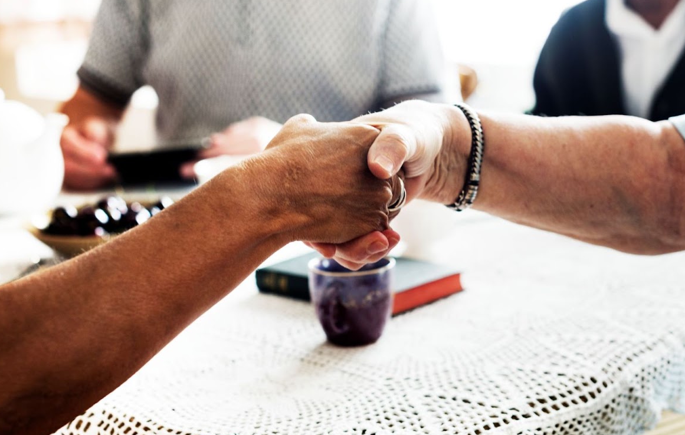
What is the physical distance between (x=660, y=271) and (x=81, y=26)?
130 inches

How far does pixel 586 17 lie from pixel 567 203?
95 centimetres

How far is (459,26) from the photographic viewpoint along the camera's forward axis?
7.83 feet

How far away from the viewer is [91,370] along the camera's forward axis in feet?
1.96

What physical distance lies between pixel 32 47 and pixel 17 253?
3.22 metres

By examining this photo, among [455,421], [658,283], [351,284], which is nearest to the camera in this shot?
[455,421]

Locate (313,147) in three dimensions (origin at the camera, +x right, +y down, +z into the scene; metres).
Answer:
(-0.03, -0.07, 0.80)

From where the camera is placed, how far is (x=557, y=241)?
1164 mm

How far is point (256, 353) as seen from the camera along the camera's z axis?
31.6 inches

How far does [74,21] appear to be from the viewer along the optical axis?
3.76m

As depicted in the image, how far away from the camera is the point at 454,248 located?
3.70ft

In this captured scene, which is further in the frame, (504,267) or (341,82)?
(341,82)

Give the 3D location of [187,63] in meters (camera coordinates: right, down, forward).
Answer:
(-0.37, -0.37, 1.95)

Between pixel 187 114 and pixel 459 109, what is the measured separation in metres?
1.17

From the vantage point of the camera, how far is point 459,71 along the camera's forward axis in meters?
2.08

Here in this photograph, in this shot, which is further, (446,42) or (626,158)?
(446,42)

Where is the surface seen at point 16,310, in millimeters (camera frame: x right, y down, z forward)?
(-231, 66, 582)

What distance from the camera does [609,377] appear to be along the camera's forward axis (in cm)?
74

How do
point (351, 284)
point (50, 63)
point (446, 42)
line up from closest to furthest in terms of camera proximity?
point (351, 284) < point (446, 42) < point (50, 63)

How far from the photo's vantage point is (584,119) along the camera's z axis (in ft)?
3.03

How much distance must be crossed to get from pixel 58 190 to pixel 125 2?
0.81 m

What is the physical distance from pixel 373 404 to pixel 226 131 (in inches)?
35.8

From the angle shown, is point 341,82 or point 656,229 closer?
point 656,229
